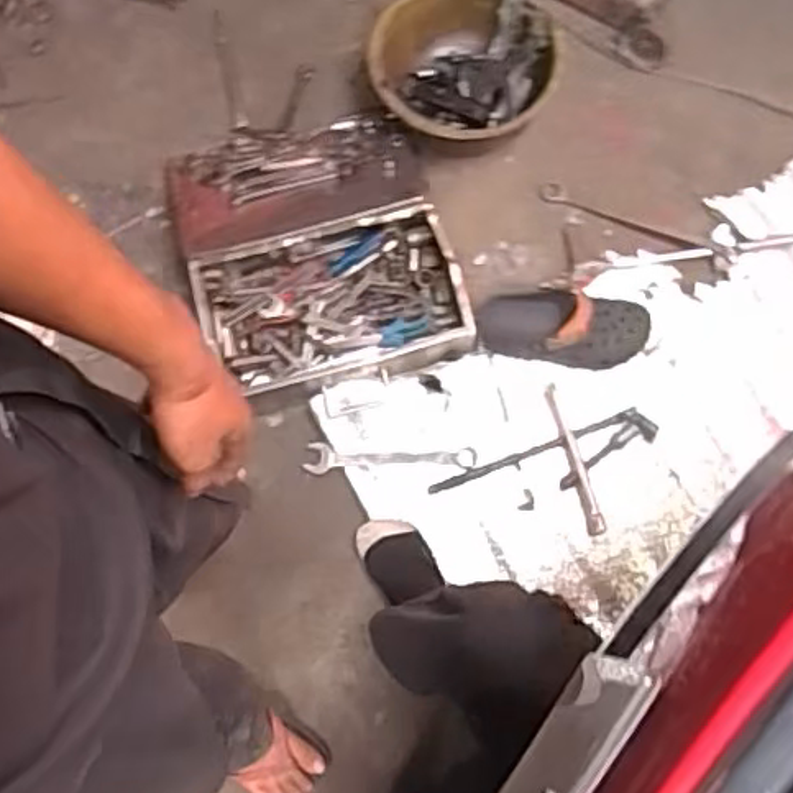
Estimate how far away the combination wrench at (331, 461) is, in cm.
144.1
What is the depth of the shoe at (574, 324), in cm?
146.3
